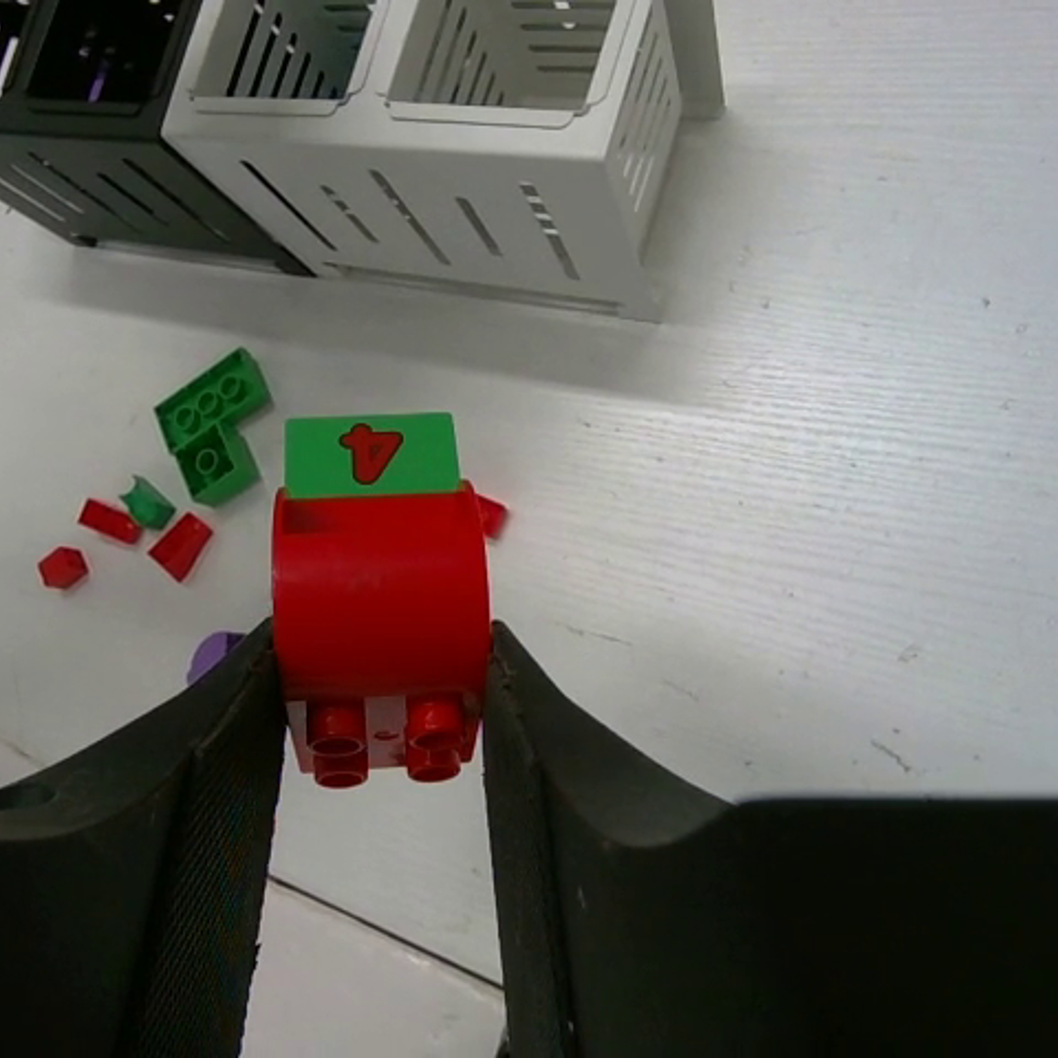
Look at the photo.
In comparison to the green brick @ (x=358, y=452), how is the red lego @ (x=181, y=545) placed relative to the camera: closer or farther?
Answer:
Farther.
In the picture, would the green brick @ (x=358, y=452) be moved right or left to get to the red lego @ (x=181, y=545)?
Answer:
Left.
